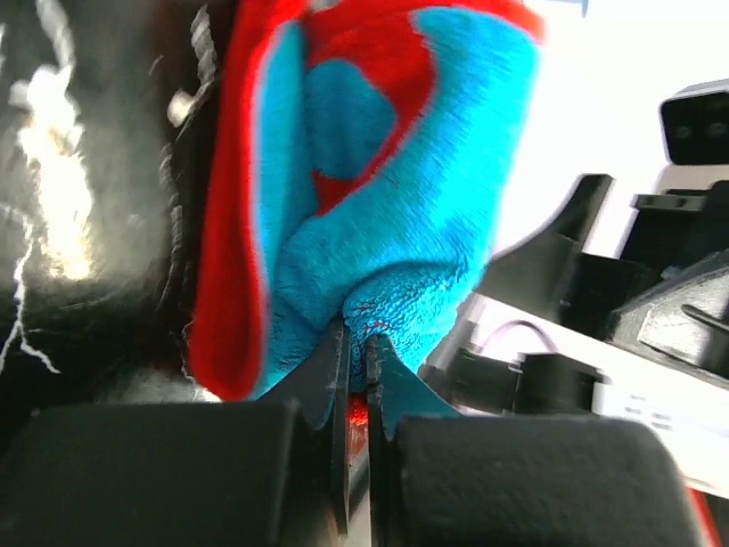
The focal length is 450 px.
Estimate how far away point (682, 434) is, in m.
0.426
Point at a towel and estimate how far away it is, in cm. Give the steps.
Pixel: (373, 114)
Edge pixels: (211, 179), (497, 216)
Size in the image = √((497 − 211)² + (216 − 179)²) = 288 px
Real size ≈ 8.3 cm
Depth = focal length × real size ÷ size in the image = 450 × 8.3 ÷ 288 = 13.0 cm
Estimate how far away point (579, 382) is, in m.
0.453
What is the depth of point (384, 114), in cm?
13.2
